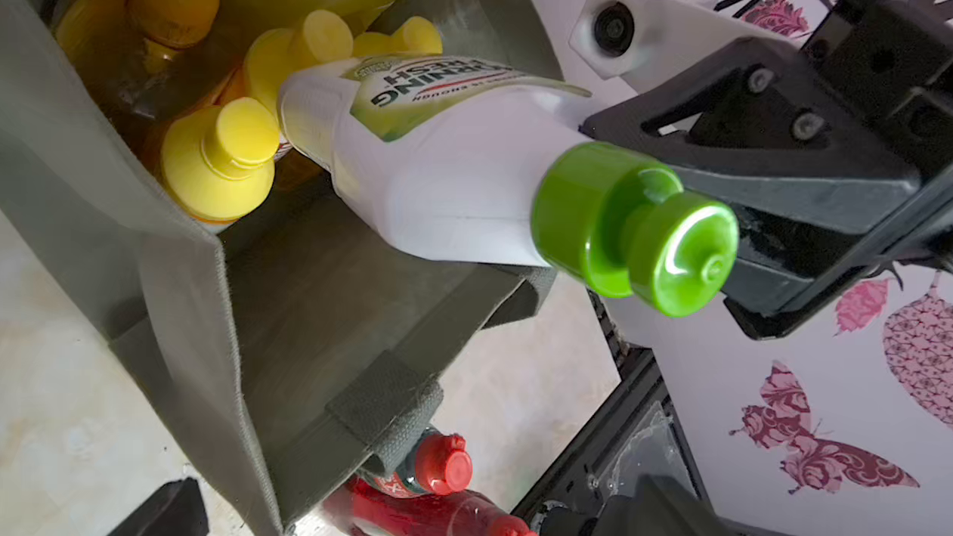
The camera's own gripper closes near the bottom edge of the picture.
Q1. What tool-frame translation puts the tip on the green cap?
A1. 4.5 cm to the right / 3.8 cm up / 3.2 cm forward

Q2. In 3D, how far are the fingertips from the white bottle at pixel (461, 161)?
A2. approx. 7.8 cm

